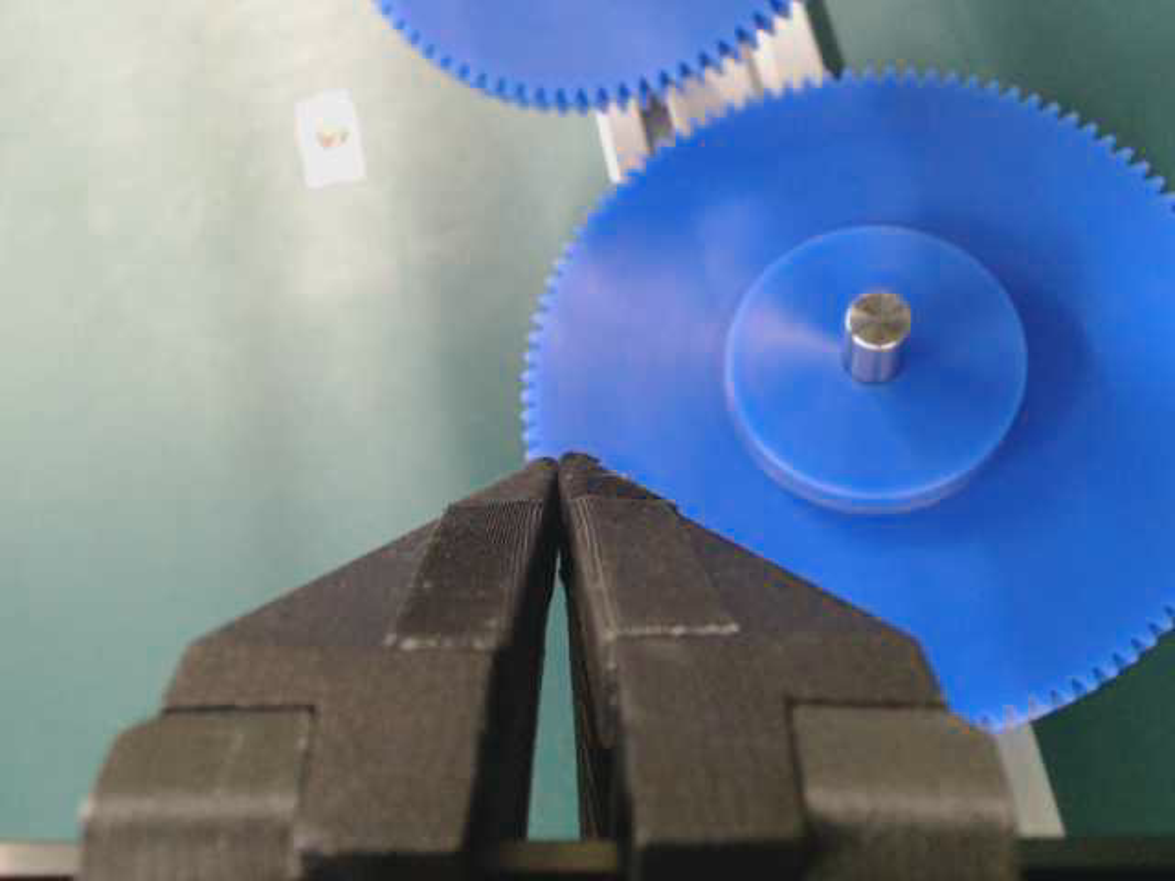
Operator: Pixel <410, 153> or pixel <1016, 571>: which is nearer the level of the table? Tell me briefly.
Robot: Of pixel <410, 153> and pixel <1016, 571>, pixel <410, 153> is lower.
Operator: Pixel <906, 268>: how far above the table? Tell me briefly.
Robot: Pixel <906, 268> is 6.2 cm above the table.
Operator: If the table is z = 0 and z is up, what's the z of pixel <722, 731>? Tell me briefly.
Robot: Measured up from the table, pixel <722, 731> is at 22.1 cm.
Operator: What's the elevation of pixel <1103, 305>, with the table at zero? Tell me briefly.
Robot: Relative to the table, the height of pixel <1103, 305> is 5.2 cm.
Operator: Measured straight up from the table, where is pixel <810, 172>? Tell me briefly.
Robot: Measured up from the table, pixel <810, 172> is at 5.3 cm.
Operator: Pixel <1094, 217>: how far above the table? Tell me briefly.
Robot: Relative to the table, the height of pixel <1094, 217> is 5.2 cm.
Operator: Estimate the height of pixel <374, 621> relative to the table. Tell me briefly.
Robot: Relative to the table, the height of pixel <374, 621> is 21.3 cm.
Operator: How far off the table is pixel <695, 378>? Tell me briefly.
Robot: Measured up from the table, pixel <695, 378> is at 5.2 cm.
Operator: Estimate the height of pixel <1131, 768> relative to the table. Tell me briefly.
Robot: Relative to the table, the height of pixel <1131, 768> is 0.0 cm.
